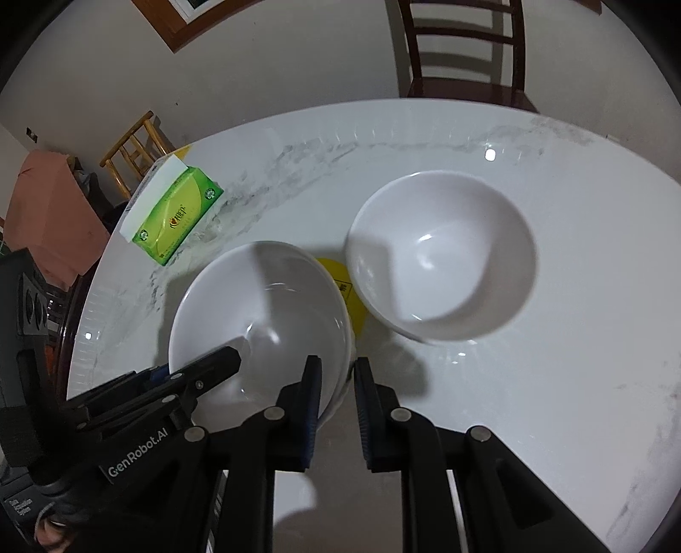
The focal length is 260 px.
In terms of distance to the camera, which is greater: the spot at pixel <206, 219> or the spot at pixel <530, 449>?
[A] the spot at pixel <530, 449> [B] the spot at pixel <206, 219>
B

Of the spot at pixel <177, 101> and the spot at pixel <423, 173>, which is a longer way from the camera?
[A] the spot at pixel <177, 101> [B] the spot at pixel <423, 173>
A

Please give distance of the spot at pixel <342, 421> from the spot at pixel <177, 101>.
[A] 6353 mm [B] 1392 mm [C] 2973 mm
B

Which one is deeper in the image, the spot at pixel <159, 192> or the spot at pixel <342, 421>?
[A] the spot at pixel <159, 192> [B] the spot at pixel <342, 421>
A

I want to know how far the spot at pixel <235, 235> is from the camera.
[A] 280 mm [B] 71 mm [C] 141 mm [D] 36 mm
A

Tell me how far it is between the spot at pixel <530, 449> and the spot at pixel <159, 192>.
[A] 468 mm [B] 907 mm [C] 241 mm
A

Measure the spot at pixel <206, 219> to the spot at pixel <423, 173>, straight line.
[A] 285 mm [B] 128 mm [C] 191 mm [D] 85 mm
A

